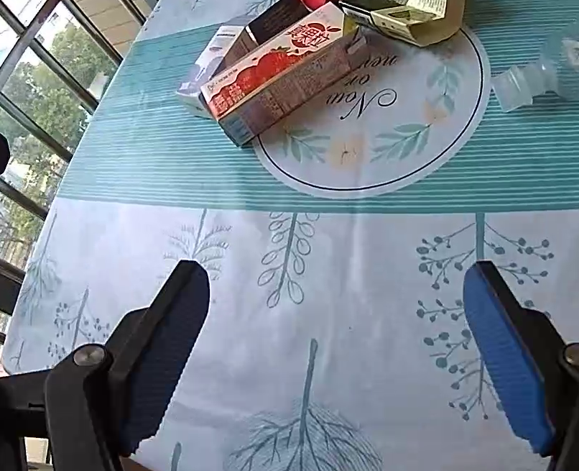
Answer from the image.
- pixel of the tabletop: (349, 239)
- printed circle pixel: (370, 132)
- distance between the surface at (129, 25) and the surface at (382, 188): 0.803 m
